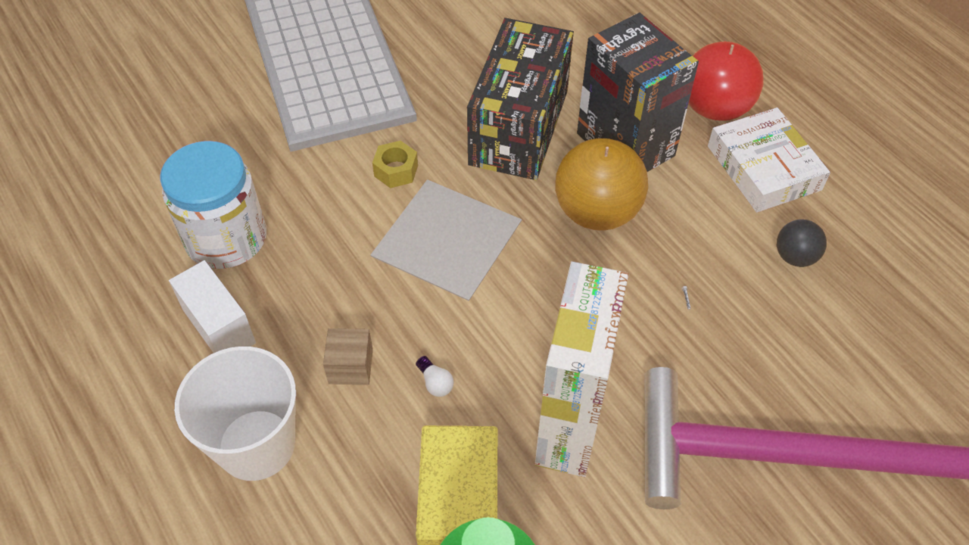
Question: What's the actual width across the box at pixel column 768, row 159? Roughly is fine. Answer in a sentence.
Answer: It measures about 8 centimetres.

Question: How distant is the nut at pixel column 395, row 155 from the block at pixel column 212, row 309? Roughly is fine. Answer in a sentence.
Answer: I'd say 25 centimetres.

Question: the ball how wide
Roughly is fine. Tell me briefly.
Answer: Best guess: 4 centimetres.

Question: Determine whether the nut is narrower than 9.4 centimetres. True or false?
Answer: True.

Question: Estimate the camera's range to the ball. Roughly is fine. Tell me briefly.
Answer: About 83 centimetres from the camera.

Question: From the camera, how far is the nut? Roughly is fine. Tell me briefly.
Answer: About 92 centimetres from the camera.

